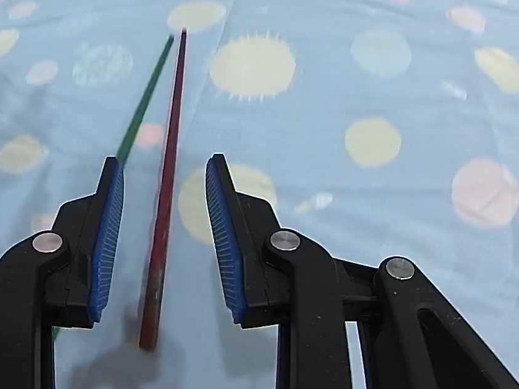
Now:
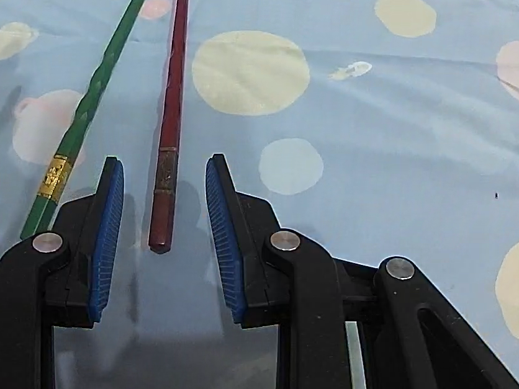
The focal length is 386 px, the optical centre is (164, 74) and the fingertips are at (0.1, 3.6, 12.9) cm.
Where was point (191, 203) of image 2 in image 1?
[173, 315]
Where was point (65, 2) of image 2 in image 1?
[70, 120]
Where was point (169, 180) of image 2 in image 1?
[156, 296]
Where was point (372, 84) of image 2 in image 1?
[332, 216]
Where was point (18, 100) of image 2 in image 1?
[30, 214]
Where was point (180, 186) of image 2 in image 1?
[165, 301]
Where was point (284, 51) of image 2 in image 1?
[258, 185]
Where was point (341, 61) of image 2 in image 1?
[306, 193]
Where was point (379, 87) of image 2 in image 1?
[338, 219]
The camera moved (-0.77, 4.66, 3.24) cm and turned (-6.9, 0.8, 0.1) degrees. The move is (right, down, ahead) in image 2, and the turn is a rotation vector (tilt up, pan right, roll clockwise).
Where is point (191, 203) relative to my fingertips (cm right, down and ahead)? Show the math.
Same point in image 1: (173, 315)
Lens distortion: too large to triangulate
Estimated depth ~ 13.5 cm
Right of the camera ~ 1.0 cm
Down from the camera ~ 4.7 cm
From the fingertips = (right, down, depth) - fingertips = (1.0, 4.7, 13.5) - (0.1, 3.6, 12.9) = (0.9, 1.1, 0.6) cm
Is that point where the fingertips would close? maybe
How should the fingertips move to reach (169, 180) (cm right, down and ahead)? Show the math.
Same point in image 1: (156, 296)
Lens distortion: too large to triangulate
Estimated depth ~ 14.0 cm
Right of the camera ~ 0.2 cm
Down from the camera ~ 4.0 cm
From the fingertips = (right, down, depth) - fingertips = (0.2, 4.0, 14.0) - (0.1, 3.6, 12.9) = (0.1, 0.4, 1.1) cm
Is that point where the fingertips would close? maybe
